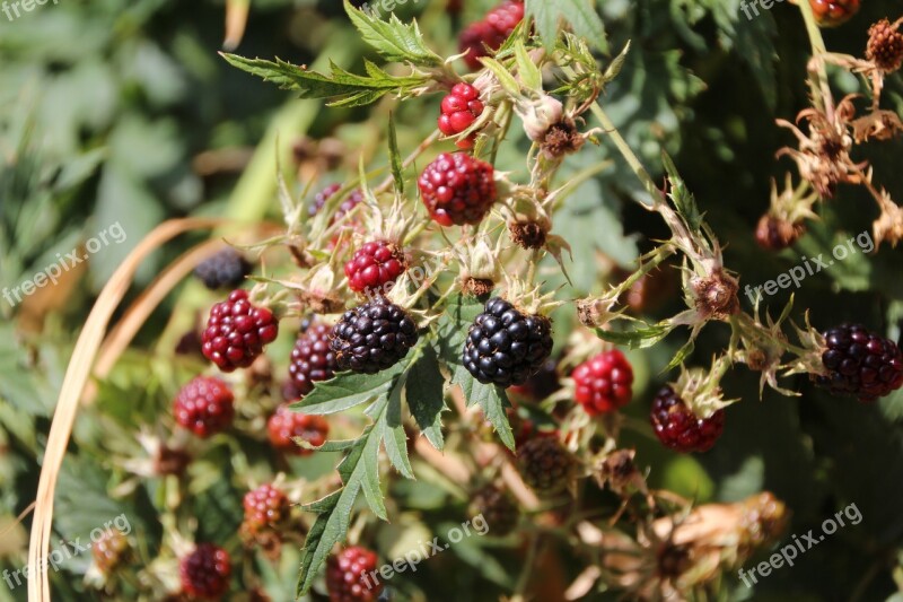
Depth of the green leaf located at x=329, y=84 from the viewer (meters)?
0.299 m, roughly.
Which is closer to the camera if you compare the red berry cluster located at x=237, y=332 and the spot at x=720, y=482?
The red berry cluster located at x=237, y=332 is in front.
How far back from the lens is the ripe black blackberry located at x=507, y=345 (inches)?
About 11.0 in.
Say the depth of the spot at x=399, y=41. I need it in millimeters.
It's about 296 mm away.
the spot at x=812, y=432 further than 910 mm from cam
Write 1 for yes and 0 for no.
0
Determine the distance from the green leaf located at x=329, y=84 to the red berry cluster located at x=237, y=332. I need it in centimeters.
Estimated: 5.9 cm.
